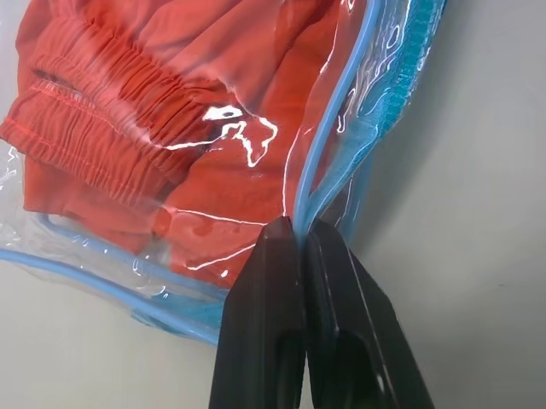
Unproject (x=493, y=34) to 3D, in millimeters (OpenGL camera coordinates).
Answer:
(64, 50, -96)

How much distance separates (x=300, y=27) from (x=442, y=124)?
0.060m

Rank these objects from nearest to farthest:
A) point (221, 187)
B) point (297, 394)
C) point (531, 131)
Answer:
point (297, 394)
point (531, 131)
point (221, 187)

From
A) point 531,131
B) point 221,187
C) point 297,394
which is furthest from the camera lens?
point 221,187

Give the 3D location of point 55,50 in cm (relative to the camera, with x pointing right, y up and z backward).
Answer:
(-10.0, 7.2, -15.3)

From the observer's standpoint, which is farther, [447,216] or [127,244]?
[127,244]

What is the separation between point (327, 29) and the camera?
114mm

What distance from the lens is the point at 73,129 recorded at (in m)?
0.151

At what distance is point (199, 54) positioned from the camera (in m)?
0.136

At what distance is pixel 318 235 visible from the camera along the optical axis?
80mm

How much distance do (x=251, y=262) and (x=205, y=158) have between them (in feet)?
0.237

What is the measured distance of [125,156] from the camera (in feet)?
0.467

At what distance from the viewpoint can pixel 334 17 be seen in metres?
0.112

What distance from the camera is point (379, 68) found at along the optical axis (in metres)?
0.100

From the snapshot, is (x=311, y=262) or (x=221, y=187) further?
(x=221, y=187)

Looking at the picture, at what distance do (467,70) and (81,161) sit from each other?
0.505 ft

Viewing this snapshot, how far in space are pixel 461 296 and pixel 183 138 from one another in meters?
0.113

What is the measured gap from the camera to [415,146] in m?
0.106

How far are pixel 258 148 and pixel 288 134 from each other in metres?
0.013

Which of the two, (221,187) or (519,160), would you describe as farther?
(221,187)

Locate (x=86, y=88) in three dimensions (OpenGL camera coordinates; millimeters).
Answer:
(-83, 52, -148)

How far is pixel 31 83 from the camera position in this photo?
0.161 m

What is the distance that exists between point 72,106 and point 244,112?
83 mm
